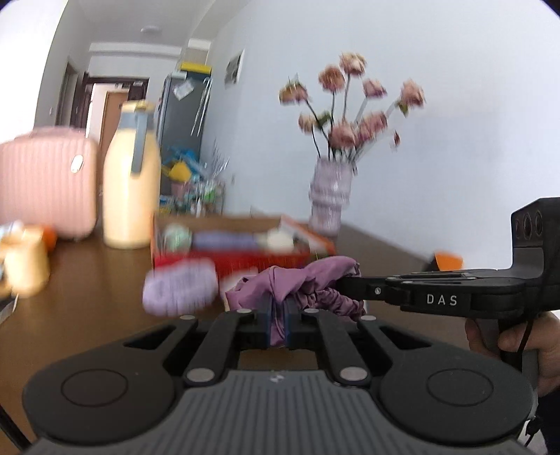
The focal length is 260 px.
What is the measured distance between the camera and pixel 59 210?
42.6cm

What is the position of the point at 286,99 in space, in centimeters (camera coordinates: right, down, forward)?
(1.9, -31.7, 56.2)

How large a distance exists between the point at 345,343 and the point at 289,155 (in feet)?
4.657

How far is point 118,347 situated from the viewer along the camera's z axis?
0.062 metres

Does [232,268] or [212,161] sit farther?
[212,161]

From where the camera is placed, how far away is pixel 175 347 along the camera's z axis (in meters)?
0.068

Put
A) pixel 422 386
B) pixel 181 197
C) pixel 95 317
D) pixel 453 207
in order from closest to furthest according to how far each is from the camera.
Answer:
pixel 422 386 < pixel 95 317 < pixel 453 207 < pixel 181 197

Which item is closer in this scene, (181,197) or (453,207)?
(453,207)

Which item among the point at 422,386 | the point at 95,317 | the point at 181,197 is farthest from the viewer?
the point at 181,197

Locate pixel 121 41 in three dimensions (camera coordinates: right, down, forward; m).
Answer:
(-2.574, -3.164, 2.827)

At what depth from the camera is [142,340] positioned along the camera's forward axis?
7.0cm

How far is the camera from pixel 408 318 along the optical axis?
0.403 meters

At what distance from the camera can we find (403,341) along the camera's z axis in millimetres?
74

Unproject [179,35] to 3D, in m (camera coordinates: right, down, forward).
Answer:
(-1.499, -2.982, 2.888)

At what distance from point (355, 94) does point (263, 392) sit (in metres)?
1.150

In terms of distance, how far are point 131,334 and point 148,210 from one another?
12.55 inches

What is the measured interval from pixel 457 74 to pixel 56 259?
116.4 centimetres

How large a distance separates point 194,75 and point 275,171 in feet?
7.203

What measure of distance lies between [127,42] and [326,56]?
4.010m

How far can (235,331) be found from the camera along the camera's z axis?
0.084 metres

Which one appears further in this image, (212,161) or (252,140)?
(212,161)

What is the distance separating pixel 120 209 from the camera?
48.0 cm

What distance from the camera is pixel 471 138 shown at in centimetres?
57.4
